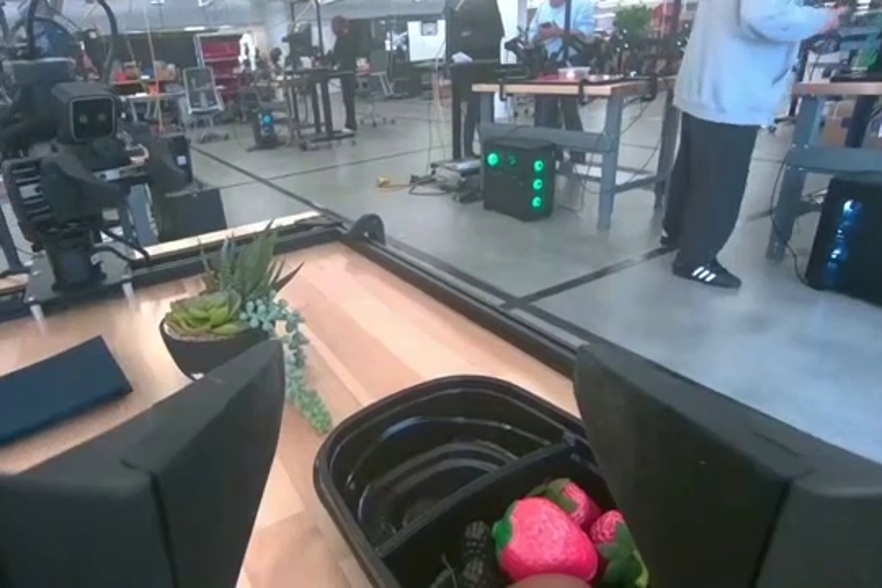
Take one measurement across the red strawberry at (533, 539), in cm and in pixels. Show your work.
Physical size ≈ 4.4 cm
Opposite edges: (495, 539), (588, 539)
Size in the image = 588 - 495 = 93 px
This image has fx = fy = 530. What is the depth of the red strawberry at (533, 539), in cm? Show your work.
Depth = focal length × physical size / size in the image = 530 × 4.4 / 93 = 25.1 cm
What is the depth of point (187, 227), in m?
2.37
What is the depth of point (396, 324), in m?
0.56
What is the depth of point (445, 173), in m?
3.89
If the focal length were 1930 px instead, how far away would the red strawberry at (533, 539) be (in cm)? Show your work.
Depth = focal length × physical size / size in the image = 1930 × 4.4 / 93 = 91.3 cm
